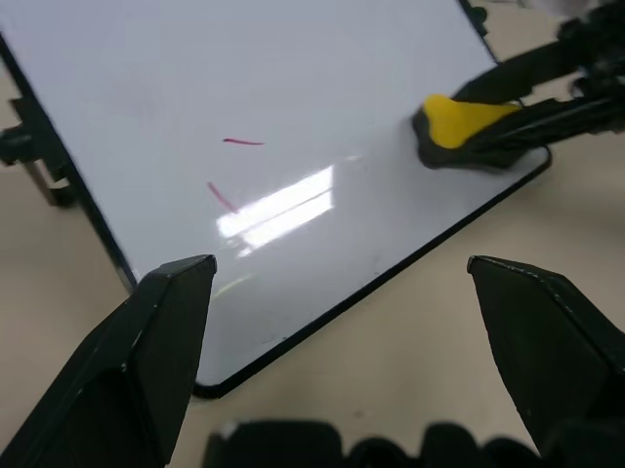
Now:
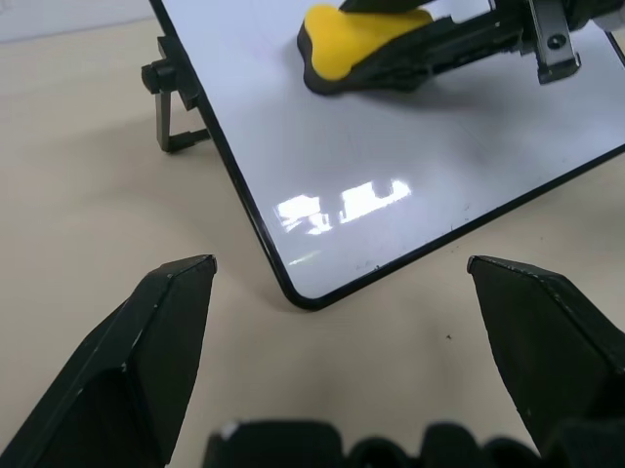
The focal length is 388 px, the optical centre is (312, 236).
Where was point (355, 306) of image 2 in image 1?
[266, 381]
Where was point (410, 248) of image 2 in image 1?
[321, 309]
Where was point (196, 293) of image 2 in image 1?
on the gripper
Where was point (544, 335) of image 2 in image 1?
on the gripper
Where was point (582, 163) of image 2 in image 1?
[490, 196]
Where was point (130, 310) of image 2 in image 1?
on the gripper
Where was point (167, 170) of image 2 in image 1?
[54, 230]
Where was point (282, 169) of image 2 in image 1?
[173, 239]
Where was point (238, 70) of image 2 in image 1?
[116, 129]
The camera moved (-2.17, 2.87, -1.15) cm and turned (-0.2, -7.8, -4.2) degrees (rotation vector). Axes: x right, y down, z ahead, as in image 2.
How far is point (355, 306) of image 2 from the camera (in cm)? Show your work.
Match in image 1: (266, 381)
Lens distortion: small
Corrected for the turn = (266, 381) rotated by (0.2, 7.8, 4.2) degrees = (309, 376)
Shift in y = 376 − 306 = 70 px
Pixels from centre = 376 − 236 = 140 px
Depth = (focal length × move down − pixels from centre × move ahead) ÷ shift = (388 × 2.87 − 140 × (-1.15)) ÷ 70 = (1113.56 − (-161)) ÷ 70 = 1274.56 ÷ 70 = 18.2 cm
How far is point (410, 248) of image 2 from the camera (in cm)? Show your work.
Match in image 1: (321, 309)
Lens distortion: small
Corrected for the turn = (321, 309) rotated by (0.2, 7.8, 4.2) degrees = (369, 311)
Shift in y = 311 − 248 = 63 px
Pixels from centre = 311 − 236 = 75 px
Depth = (focal length × move down − pixels from centre × move ahead) ÷ shift = (388 × 2.87 − 75 × (-1.15)) ÷ 63 = (1113.56 − (-86.25)) ÷ 63 = 1199.81 ÷ 63 = 19.0 cm
